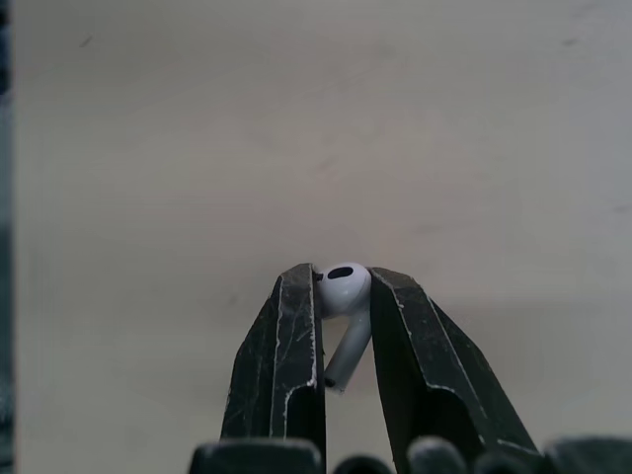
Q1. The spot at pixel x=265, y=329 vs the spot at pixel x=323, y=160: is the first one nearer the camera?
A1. Yes.

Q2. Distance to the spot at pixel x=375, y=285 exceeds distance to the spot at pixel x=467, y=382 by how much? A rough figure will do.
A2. Depth difference is 3 centimeters.

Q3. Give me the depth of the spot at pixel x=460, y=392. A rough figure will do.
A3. Maybe 6 centimeters.

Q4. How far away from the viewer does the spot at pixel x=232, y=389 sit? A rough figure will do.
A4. About 6 centimeters from the camera.

